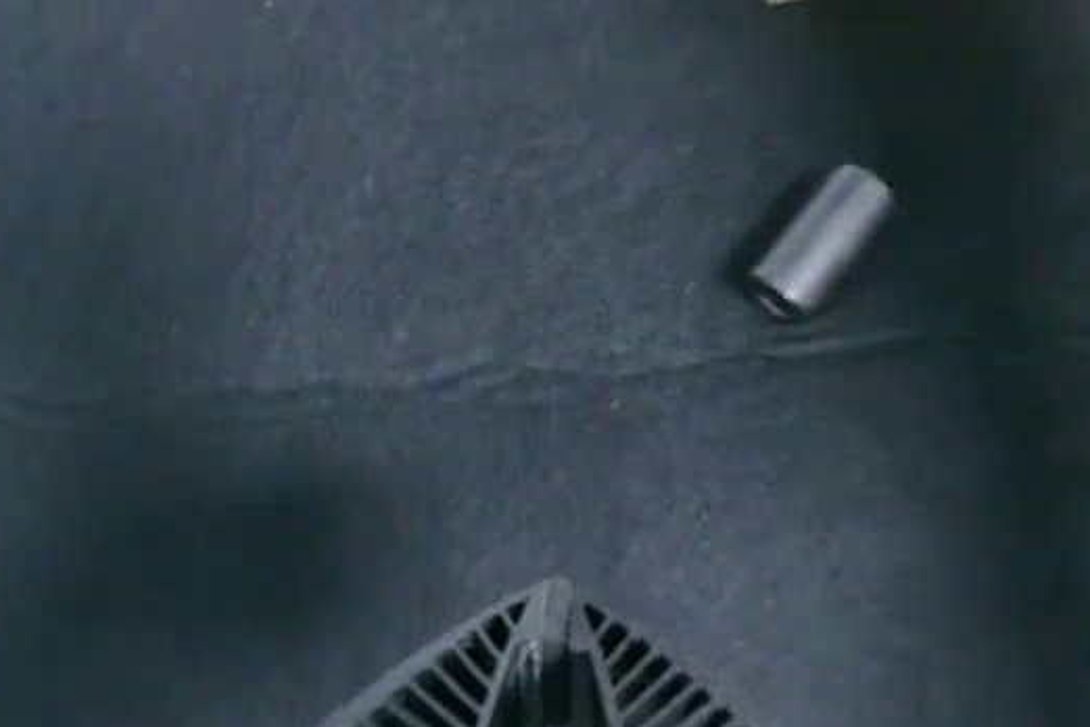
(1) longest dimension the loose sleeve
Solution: My estimate is 3.9 centimetres.
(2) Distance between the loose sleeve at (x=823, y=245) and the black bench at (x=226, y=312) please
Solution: They're about 14.2 centimetres apart.
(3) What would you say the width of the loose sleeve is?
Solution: 1.8 centimetres or so.
